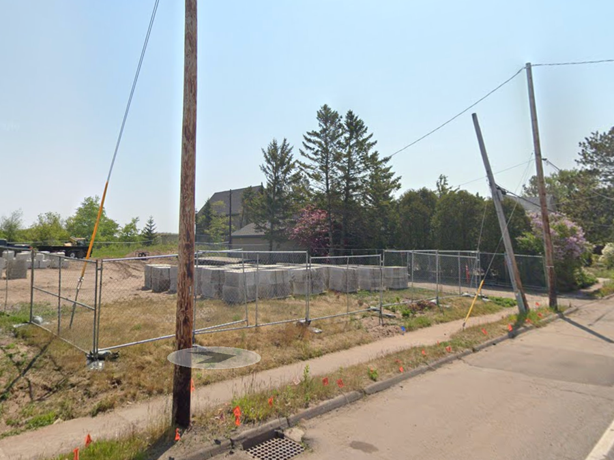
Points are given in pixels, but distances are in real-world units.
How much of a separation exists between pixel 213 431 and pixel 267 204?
34.1m

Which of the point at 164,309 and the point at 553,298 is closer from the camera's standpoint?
the point at 164,309

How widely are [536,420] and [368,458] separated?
2.54m

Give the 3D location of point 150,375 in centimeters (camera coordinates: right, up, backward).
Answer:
(-256, -238, -617)

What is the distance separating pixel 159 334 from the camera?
8.37 metres

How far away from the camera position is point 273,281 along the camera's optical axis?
13.4 metres

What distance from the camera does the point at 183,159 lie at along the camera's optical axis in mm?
4688

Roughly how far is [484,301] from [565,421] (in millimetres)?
11521

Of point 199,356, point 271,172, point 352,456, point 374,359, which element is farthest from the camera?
point 271,172

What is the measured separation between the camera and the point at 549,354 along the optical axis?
8732mm

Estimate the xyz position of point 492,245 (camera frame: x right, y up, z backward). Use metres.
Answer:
(11.88, -1.01, -24.91)

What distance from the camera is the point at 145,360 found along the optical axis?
21.9 ft

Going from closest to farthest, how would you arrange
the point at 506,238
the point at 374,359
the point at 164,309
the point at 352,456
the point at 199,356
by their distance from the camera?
the point at 352,456, the point at 199,356, the point at 374,359, the point at 164,309, the point at 506,238

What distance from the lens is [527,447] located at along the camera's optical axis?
4261 mm

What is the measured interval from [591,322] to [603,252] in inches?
1348

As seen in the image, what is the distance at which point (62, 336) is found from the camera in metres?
7.75

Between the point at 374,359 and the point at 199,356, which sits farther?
the point at 374,359

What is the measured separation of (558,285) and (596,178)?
2692cm

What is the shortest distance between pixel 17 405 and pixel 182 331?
119 inches

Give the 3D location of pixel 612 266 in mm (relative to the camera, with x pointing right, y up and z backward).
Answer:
(29588, -3497, -37822)

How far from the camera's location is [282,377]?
6.46 metres

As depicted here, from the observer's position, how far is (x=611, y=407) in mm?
5446

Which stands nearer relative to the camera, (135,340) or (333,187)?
(135,340)
